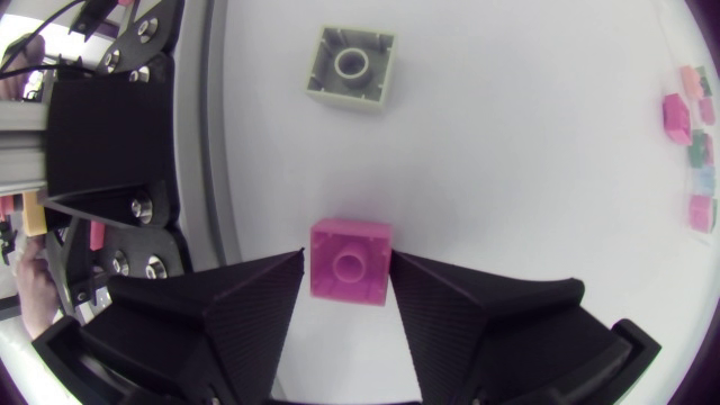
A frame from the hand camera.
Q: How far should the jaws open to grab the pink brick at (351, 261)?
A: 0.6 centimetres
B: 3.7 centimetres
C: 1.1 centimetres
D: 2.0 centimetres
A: B: 3.7 centimetres
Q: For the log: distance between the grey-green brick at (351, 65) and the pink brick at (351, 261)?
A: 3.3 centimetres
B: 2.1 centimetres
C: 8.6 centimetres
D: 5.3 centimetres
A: C: 8.6 centimetres
